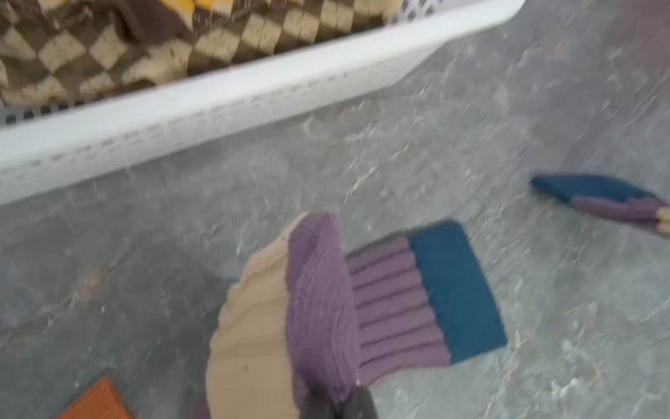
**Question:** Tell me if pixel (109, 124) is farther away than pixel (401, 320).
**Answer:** no

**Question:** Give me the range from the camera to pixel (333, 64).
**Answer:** Somewhere near 18.2 cm.

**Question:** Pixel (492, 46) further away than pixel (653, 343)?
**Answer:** yes

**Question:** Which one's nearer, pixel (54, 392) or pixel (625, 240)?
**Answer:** I'd say pixel (54, 392).

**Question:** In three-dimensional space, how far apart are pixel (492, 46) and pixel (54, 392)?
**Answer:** They're about 36.4 cm apart.

